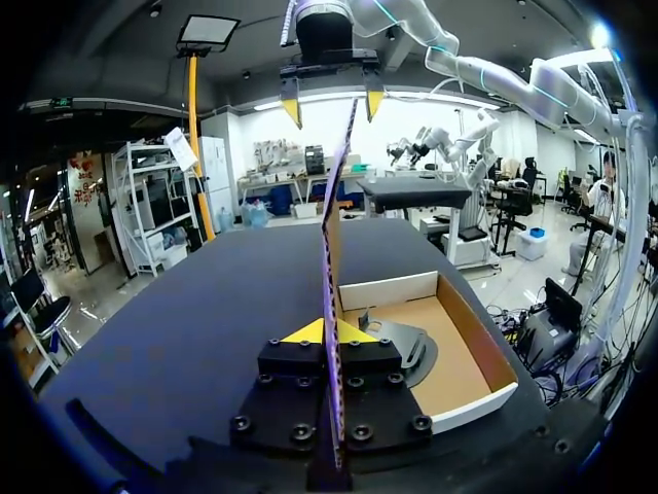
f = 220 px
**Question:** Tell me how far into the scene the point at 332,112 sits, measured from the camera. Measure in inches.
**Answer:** 168.5 inches.

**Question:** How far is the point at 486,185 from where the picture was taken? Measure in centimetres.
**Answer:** 153.5 centimetres.

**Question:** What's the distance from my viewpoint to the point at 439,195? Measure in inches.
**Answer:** 49.1 inches.

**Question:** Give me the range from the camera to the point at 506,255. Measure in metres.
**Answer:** 1.762 metres.

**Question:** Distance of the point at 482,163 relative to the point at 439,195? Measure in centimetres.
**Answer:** 63.6 centimetres.

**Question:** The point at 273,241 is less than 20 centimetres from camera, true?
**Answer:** No.

